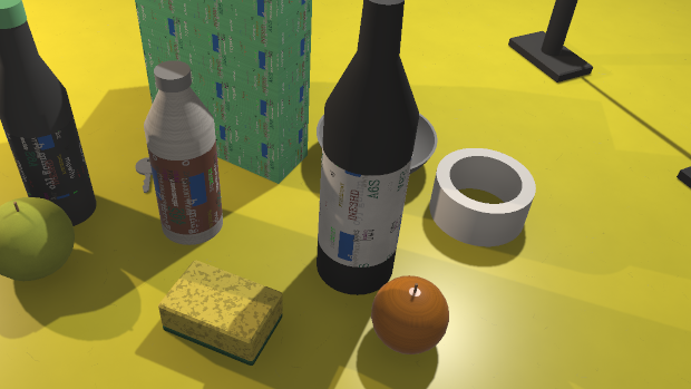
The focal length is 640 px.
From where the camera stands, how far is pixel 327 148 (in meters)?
0.517

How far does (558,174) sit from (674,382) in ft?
0.907

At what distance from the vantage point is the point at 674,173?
2.551 feet

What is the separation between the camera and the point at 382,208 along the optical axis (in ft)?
1.762

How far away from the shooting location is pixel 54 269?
581 millimetres

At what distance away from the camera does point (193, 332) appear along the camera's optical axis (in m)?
0.548

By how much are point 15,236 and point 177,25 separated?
0.841ft

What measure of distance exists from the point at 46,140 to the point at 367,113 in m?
0.302

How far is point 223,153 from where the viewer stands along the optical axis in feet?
2.407

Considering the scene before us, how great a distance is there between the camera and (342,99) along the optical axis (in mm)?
485

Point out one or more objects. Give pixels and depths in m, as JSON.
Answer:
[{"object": "sponge", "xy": [222, 311], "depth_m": 0.543}, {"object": "bottle", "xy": [183, 157], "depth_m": 0.567}]

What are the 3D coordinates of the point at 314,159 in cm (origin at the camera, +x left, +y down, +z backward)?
(3.6, -4.1, -75.3)

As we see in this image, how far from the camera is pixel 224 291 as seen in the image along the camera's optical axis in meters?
0.558

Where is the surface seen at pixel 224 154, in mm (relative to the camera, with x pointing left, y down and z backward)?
(138, -46, -734)
